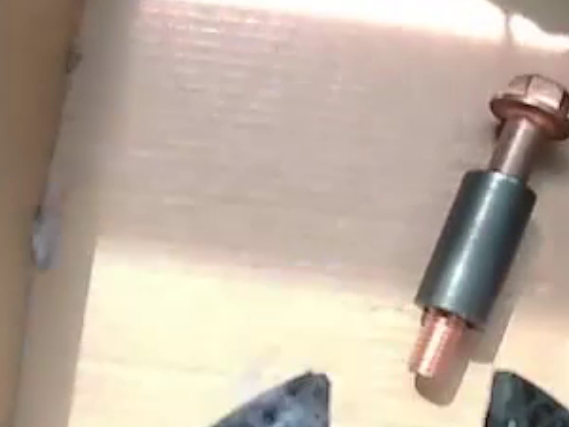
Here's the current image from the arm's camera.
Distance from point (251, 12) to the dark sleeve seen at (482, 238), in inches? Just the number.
3.3
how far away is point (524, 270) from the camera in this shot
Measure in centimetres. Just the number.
20.0
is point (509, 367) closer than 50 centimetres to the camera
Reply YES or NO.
YES.
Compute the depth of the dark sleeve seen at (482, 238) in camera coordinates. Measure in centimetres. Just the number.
18.6
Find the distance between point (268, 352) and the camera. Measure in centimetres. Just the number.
20.3
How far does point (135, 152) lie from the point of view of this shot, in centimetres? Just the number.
21.6
